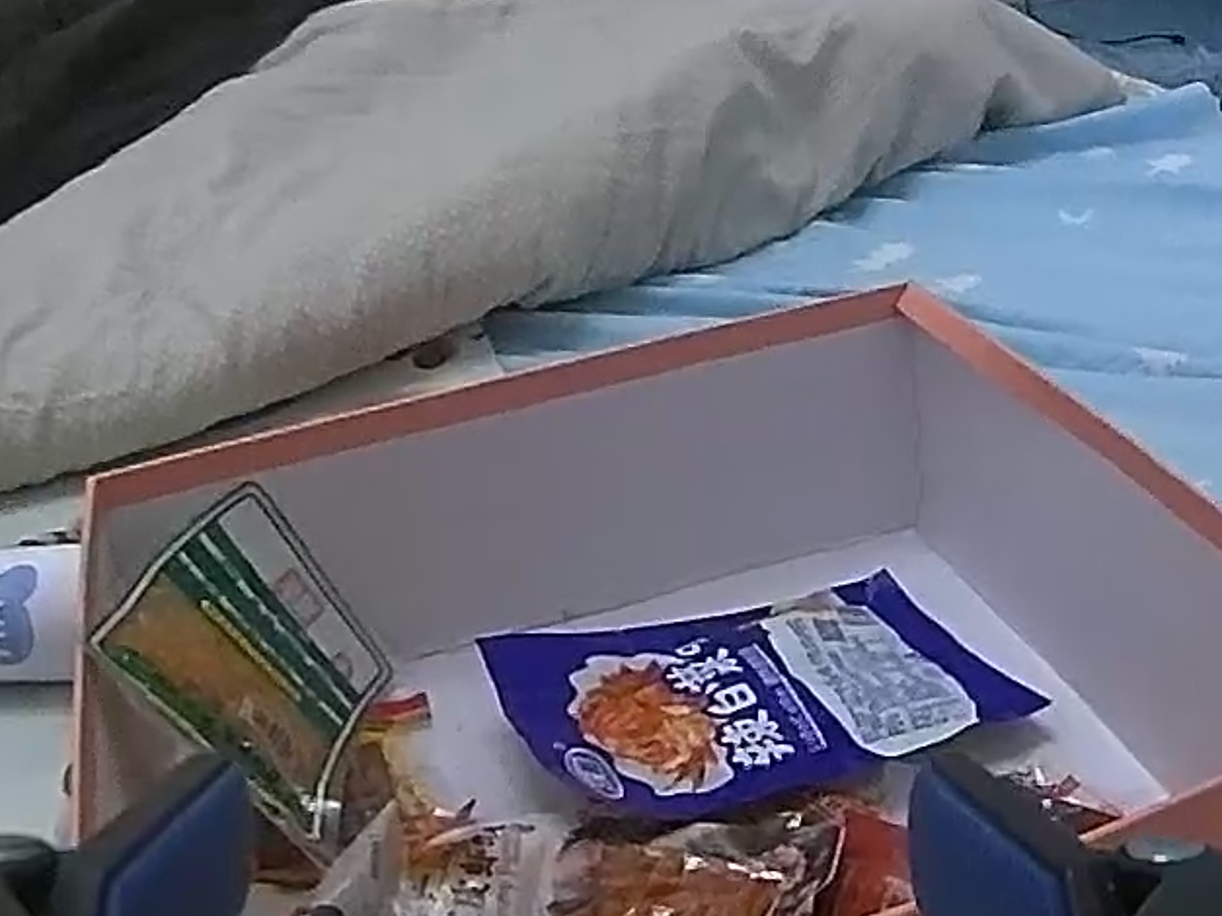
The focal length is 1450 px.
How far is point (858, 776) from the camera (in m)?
0.469
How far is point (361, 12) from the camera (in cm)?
104.0
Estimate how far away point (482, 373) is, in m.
0.794
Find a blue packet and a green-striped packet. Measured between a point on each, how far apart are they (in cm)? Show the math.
Blue packet: at (753, 700), depth ≈ 49.5 cm
Green-striped packet: at (234, 642), depth ≈ 50.5 cm
Difference across the image ≈ 18.4 cm
Depth difference = 50.5 - 49.5 = 1.0 cm
Total distance = √(difference across the image² + depth difference²) = √(18.4² + 1.0²) = 18.4 cm
